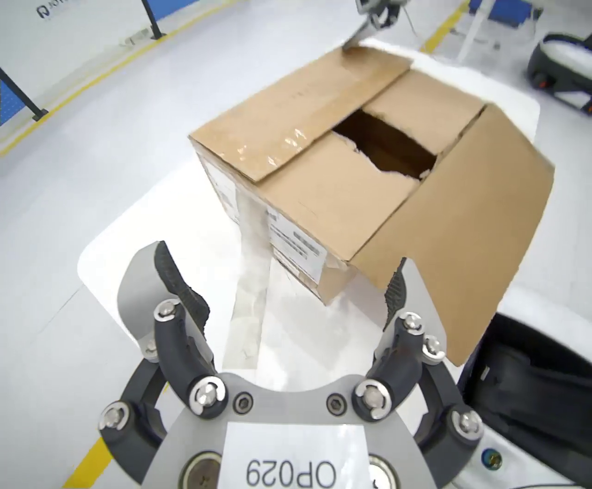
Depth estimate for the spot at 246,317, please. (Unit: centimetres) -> 31.5
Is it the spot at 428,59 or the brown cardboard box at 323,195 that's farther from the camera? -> spot at 428,59
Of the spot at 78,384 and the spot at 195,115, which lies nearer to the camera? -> spot at 78,384
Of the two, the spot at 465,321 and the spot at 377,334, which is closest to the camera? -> spot at 465,321
